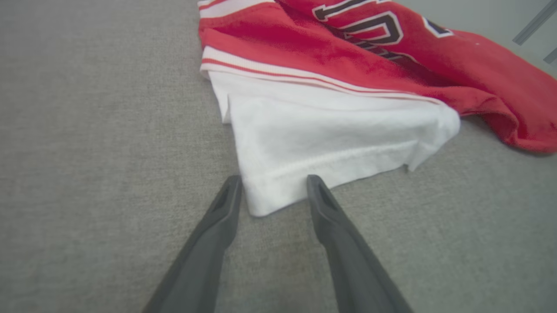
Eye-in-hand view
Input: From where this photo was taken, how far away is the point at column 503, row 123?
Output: 15.3 centimetres
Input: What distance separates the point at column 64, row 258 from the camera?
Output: 7.2 centimetres
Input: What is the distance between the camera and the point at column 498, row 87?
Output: 15.0 centimetres
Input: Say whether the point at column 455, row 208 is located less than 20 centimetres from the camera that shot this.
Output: yes
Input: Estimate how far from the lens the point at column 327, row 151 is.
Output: 10.8 centimetres
